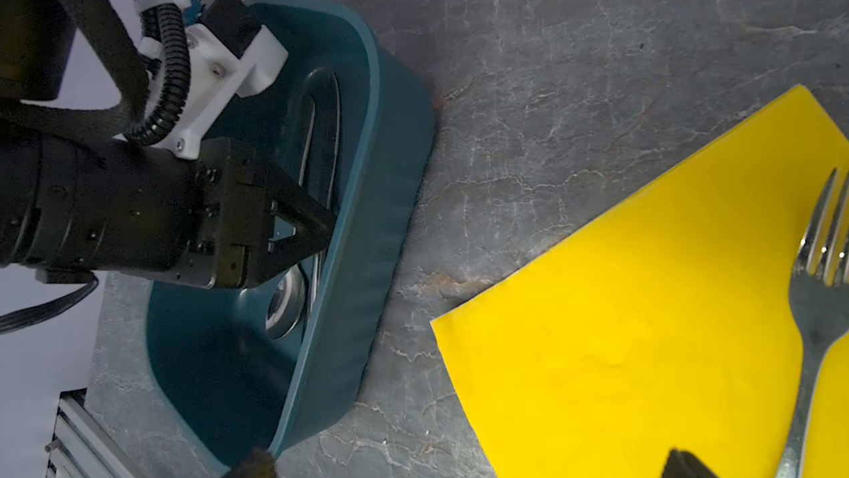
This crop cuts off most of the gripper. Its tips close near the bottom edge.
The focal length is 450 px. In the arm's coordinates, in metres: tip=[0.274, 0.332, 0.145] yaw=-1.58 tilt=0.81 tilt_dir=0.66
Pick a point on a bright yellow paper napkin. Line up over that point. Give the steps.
Bright yellow paper napkin: pixel (628, 352)
Where the gripper would land: (621, 373)
Error right in the picture ≈ 0.003 m
Error up in the picture ≈ 0.009 m
Picture right, in the arm's axes = (cos(yaw), sin(yaw)) = (cos(-1.58), sin(-1.58)) = (-0.009, -1.000)
Picture up, in the arm's axes = (-sin(yaw), cos(yaw)) = (1.000, -0.009)
Move = error right × picture right + error up × picture up = 0.003 × (-0.009, -1.000) + 0.009 × (1.000, -0.009) = (0.009, -0.003) m
Target = tip + move = (0.274, 0.332) + (0.009, -0.003) = (0.283, 0.329) m
Length of the move = √(0.009² + (-0.003)²) = 0.009 m
Lined up before the move (within 0.02 m)? 0.009 < 0.02, so yes
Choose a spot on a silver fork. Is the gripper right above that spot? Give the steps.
Silver fork: pixel (829, 282)
Where the gripper would land: (621, 373)
Error right in the picture ≈ 0.077 m
Error up in the picture ≈ 0.037 m
Picture right, in the arm's axes = (cos(yaw), sin(yaw)) = (cos(-1.58), sin(-1.58)) = (-0.009, -1.000)
Picture up, in the arm's axes = (-sin(yaw), cos(yaw)) = (1.000, -0.009)
Move = error right × picture right + error up × picture up = 0.077 × (-0.009, -1.000) + 0.037 × (1.000, -0.009) = (0.036, -0.077) m
Target = tip + move = (0.274, 0.332) + (0.036, -0.077) = (0.310, 0.255) m
Length of the move = √(0.036² + (-0.077)²) = 0.085 m
Lined up (within 0.02 m)? 0.085 ≥ 0.02, so no
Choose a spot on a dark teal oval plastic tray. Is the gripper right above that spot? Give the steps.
Dark teal oval plastic tray: pixel (252, 391)
Where the gripper would land: (621, 373)
Error right in the picture ≈ -0.246 m
Error up in the picture ≈ -0.031 m
Picture right, in the arm's axes = (cos(yaw), sin(yaw)) = (cos(-1.58), sin(-1.58)) = (-0.009, -1.000)
Picture up, in the arm's axes = (-sin(yaw), cos(yaw)) = (1.000, -0.009)
Move = error right × picture right + error up × picture up = -0.246 × (-0.009, -1.000) + (-0.031) × (1.000, -0.009) = (-0.029, 0.246) m
Target = tip + move = (0.274, 0.332) + (-0.029, 0.246) = (0.245, 0.578) m
Length of the move = √((-0.029)² + 0.246²) = 0.248 m
Lined up (within 0.02 m)? 0.248 ≥ 0.02, so no
